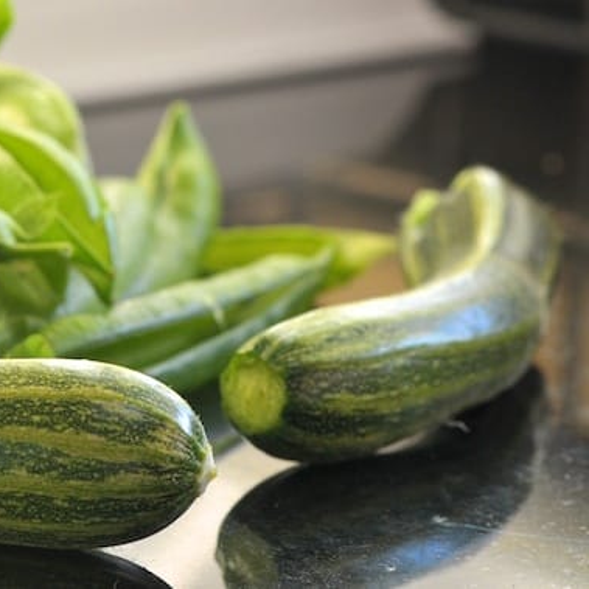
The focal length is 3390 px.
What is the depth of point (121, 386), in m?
0.629
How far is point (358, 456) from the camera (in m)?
0.689
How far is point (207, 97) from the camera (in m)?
1.027
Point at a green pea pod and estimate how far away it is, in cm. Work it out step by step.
Pixel: (162, 316)
Edges: (6, 353), (308, 269)
Size in the image = sqrt((308 - 6)^2 + (353 - 269)^2) = 313 px
Physical size: about 6.7 cm
Depth = focal length * physical size / size in the image = 3390 * 6.7 / 313 = 72.6 cm
